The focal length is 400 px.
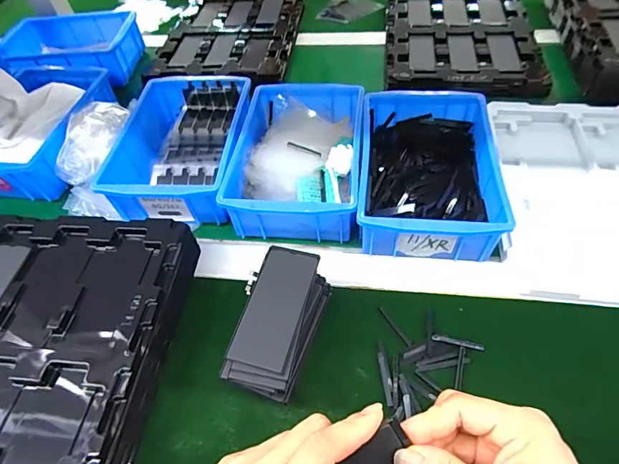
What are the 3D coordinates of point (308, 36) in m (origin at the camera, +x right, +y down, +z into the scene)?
(-0.002, -0.331, 0.674)

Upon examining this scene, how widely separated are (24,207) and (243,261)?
0.967ft

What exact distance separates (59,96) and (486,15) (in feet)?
2.166

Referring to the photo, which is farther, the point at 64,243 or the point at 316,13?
the point at 316,13

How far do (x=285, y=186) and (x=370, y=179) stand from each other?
92 millimetres

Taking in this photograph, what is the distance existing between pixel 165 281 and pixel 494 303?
0.965ft

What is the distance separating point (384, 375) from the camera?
32.2 centimetres

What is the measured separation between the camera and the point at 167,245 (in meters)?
0.367

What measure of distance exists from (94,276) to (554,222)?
44.9 cm

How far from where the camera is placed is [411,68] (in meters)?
0.575

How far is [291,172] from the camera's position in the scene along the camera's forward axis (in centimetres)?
43.5

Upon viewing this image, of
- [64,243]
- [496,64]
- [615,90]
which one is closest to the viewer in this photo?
[64,243]

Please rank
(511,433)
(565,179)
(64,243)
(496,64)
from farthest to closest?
(496,64)
(565,179)
(64,243)
(511,433)

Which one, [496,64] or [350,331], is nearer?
[350,331]

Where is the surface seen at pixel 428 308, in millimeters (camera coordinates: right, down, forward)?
(107, 69, 356)

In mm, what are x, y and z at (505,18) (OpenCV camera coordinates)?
(316, -344, 642)

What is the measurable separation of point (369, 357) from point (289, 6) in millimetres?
640

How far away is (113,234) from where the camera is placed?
38.3cm

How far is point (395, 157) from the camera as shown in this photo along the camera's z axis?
0.444 metres

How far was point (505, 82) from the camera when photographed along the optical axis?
54.0cm

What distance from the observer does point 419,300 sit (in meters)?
0.364

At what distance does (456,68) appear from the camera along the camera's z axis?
575 millimetres

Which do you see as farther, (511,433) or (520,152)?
(520,152)
